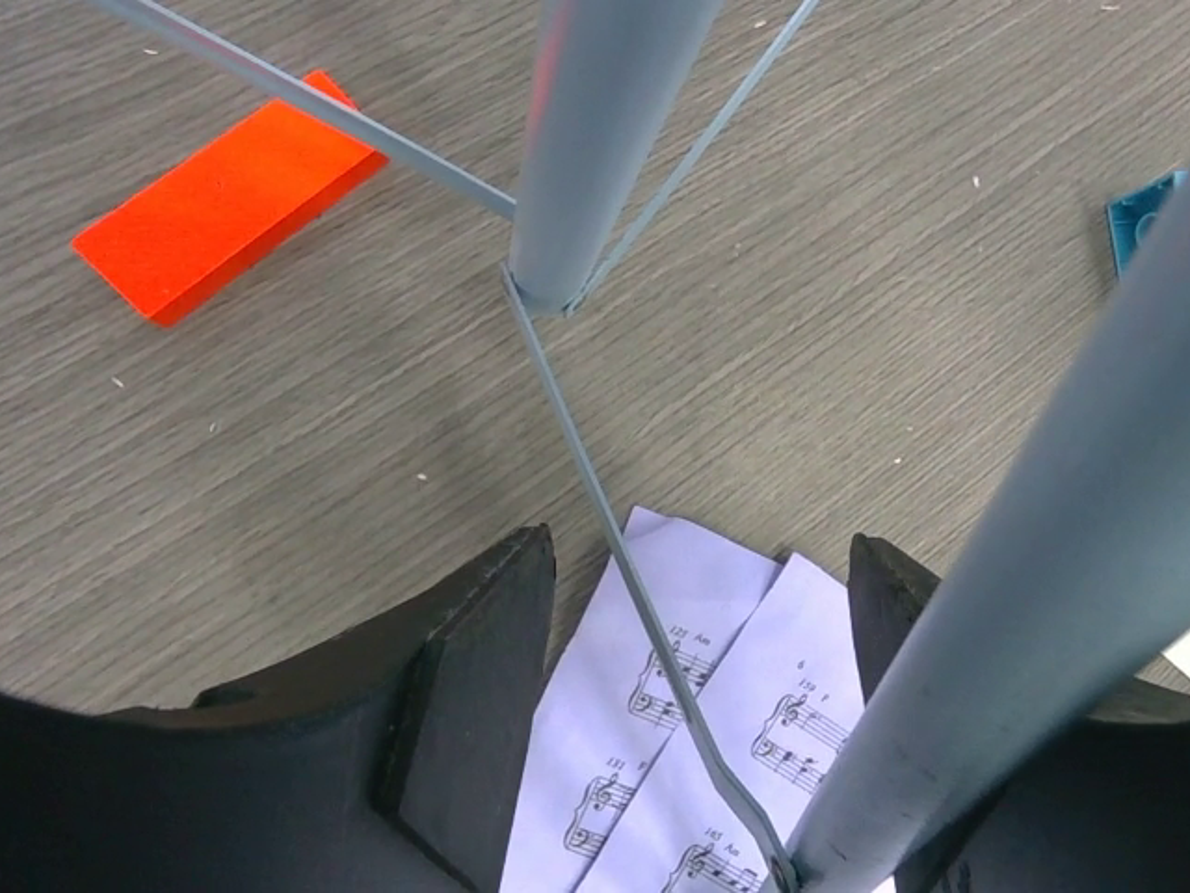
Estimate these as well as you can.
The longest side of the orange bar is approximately 6.6 centimetres.
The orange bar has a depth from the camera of 20.6 centimetres.
